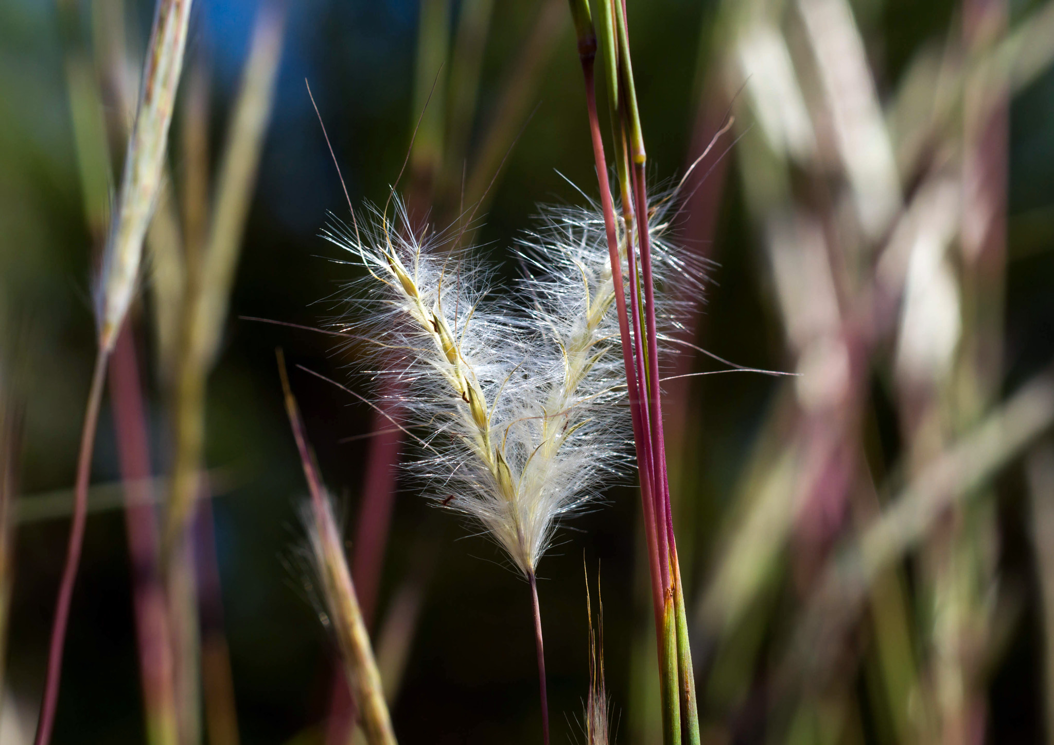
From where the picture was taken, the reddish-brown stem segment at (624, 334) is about 6.9 cm away.
